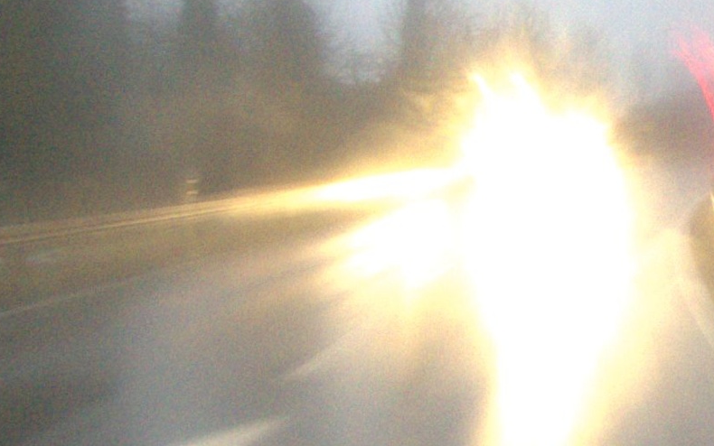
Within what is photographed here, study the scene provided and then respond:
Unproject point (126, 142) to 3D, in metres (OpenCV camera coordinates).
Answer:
(-10.22, -3.47, 67.23)

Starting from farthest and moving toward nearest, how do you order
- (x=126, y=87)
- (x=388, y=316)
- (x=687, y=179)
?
(x=126, y=87), (x=687, y=179), (x=388, y=316)

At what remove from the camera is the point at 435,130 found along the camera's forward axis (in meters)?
53.1

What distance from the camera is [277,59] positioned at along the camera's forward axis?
127 ft

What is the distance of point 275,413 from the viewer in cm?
873

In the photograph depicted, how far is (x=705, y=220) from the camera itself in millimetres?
23611

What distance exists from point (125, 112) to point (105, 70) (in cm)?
191

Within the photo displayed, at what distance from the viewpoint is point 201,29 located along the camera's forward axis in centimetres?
7176

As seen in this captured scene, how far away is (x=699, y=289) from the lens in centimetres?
1741

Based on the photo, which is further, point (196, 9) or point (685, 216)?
point (196, 9)

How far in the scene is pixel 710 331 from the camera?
1338cm

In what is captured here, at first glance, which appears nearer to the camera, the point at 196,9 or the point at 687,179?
the point at 687,179

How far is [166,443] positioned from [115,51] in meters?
60.3

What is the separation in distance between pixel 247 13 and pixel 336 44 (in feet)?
7.92

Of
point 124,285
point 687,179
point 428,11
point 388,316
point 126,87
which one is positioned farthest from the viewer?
point 126,87

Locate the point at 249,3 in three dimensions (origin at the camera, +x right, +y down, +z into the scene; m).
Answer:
(-2.75, -5.44, 38.41)

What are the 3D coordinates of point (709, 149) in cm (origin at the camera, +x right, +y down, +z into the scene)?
(578, -115, 2357)

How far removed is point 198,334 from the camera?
22.9 m

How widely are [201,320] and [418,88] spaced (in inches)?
1226

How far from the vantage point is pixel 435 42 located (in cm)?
5302

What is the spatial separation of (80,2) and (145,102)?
42440 mm

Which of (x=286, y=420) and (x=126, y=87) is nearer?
(x=286, y=420)

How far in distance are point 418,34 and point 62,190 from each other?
15.4 meters
